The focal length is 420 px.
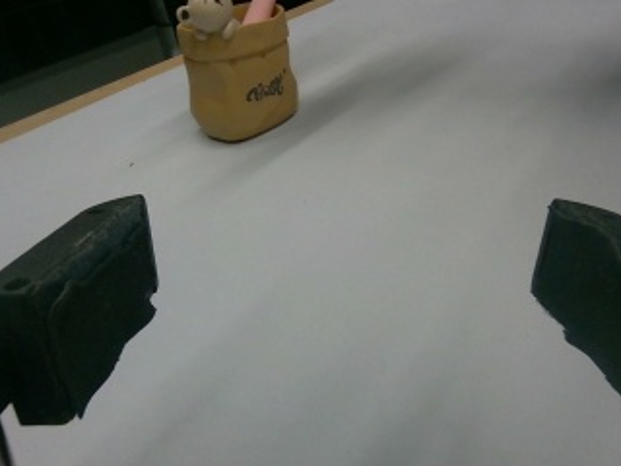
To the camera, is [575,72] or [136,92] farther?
[136,92]

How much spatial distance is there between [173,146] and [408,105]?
18.7 centimetres

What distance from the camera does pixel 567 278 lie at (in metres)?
0.08

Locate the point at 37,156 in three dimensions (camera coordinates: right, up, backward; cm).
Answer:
(-22.2, 6.2, -34.3)

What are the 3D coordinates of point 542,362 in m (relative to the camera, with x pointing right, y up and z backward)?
(0.088, -0.049, -0.159)

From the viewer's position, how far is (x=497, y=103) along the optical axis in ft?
1.05

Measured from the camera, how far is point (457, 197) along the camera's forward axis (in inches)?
9.46

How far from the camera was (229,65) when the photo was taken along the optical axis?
0.28 metres

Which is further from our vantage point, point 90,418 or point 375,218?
point 375,218

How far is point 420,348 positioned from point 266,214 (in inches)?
4.72

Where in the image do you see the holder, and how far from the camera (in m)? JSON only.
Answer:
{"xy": [237, 74], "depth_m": 0.287}

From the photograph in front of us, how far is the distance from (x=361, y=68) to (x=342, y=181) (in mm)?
189

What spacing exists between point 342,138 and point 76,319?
0.841 feet

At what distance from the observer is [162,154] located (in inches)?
12.58

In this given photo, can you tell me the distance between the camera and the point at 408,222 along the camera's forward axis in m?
0.23

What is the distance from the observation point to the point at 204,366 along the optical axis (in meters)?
0.17

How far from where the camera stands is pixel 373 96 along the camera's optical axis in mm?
355

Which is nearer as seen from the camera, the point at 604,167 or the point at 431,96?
the point at 604,167
